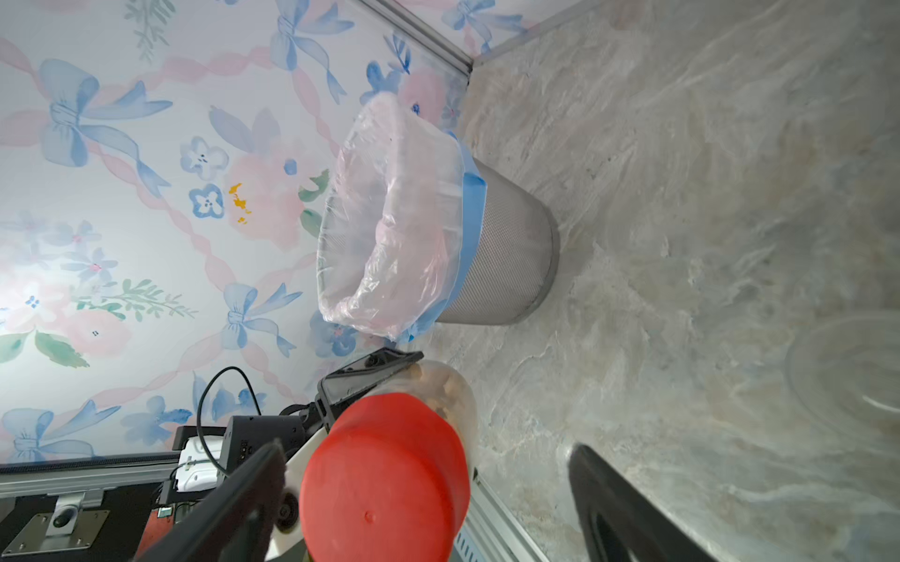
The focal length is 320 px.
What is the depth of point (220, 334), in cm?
67.0
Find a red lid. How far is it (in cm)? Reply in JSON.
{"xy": [386, 476], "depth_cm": 12.1}
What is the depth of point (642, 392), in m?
0.344
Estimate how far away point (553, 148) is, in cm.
50.6
